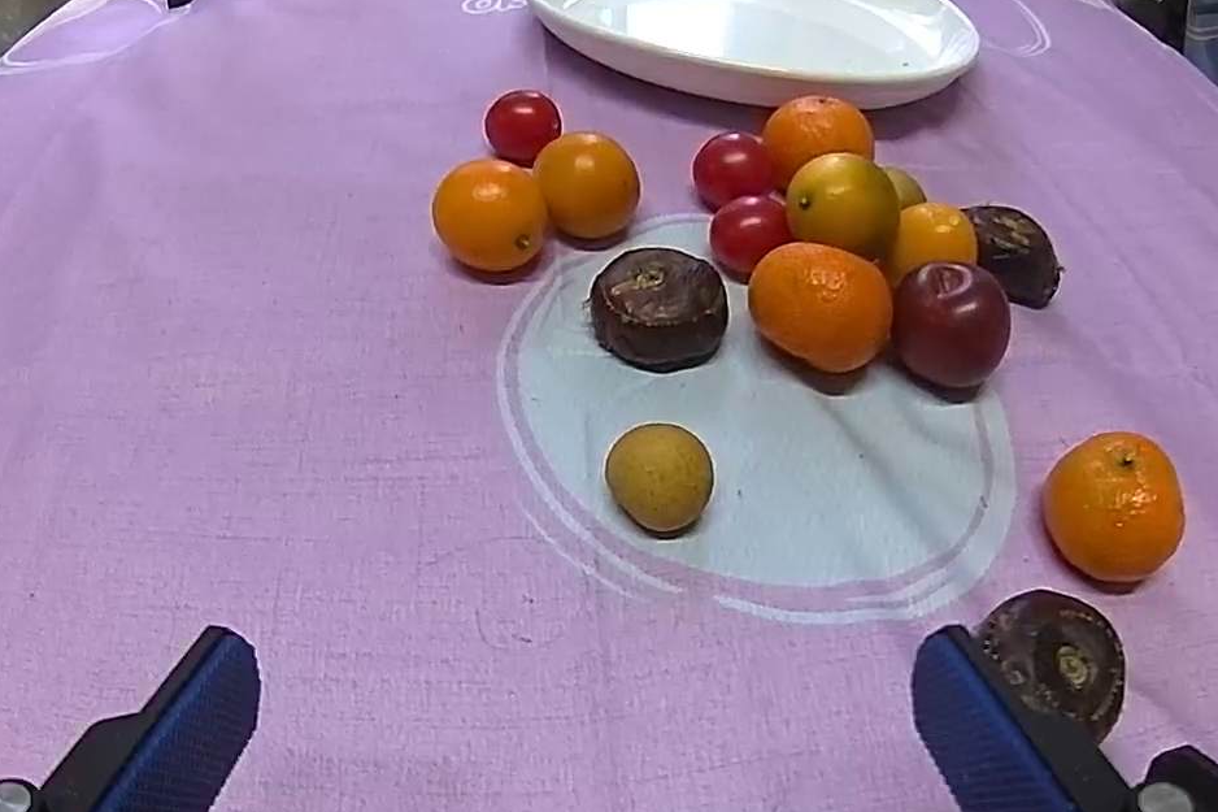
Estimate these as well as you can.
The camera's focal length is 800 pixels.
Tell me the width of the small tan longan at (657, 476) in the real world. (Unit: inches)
1.1 inches.
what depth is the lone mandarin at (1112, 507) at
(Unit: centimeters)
17.5 centimeters.
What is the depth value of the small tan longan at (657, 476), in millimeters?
191 millimeters.
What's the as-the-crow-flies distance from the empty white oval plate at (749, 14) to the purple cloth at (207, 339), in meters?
0.356 meters.
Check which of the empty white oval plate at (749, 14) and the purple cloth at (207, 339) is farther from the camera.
The empty white oval plate.
